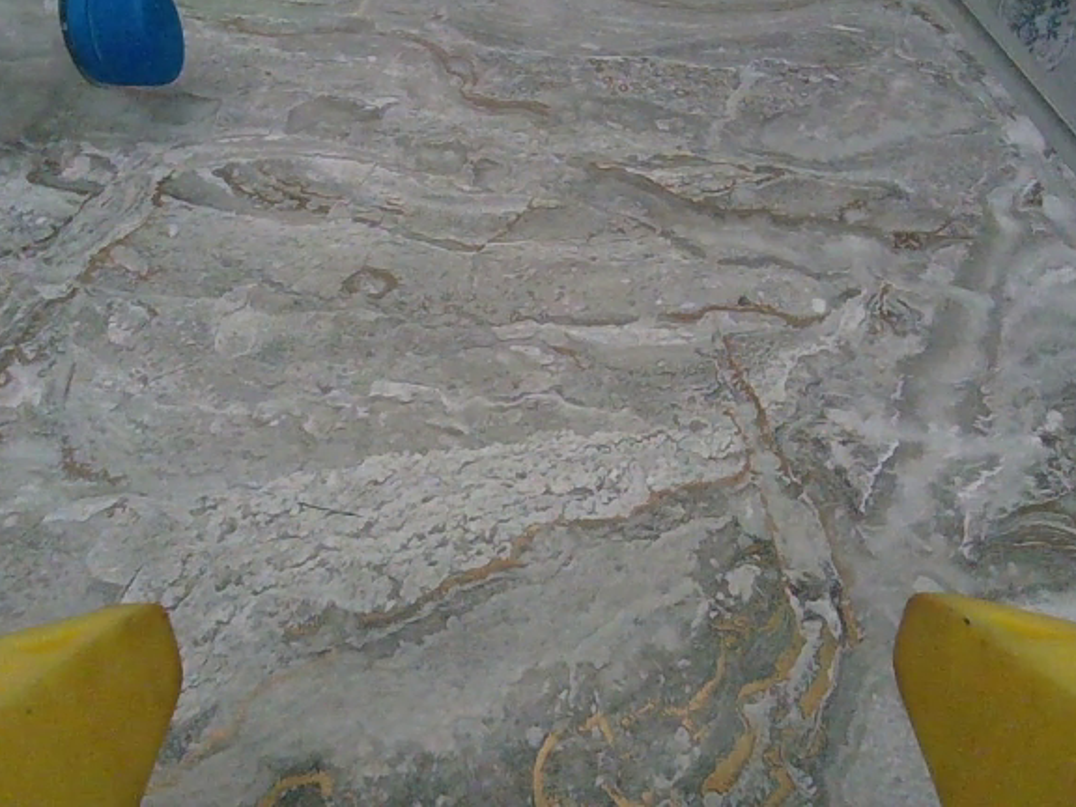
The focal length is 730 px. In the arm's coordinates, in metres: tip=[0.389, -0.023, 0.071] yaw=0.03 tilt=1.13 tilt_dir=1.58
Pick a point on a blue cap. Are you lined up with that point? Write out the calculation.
Blue cap: at (122, 27)
Going straight down, the gripper lands at: (526, 732)
Error right in the picture ≈ -0.115 m
Error up in the picture ≈ 0.172 m
Picture right, in the arm's axes = (cos(yaw), sin(yaw)) = (cos(0.03), sin(0.03)) = (1.000, 0.030)
Picture up, in the arm's axes = (-sin(yaw), cos(yaw)) = (-0.030, 1.000)
Move = error right * picture right + error up * picture up = -0.115 * (1.000, 0.030) + 0.172 * (-0.030, 1.000) = (-0.120, 0.169) m
New position = tip + move = (0.389, -0.023) + (-0.120, 0.169) = (0.269, 0.146) m
Distance to move = sqrt((-0.120)^2 + 0.169^2) = 0.207 m
Lined up (within 0.02 m)? 0.207 >= 0.02, so no
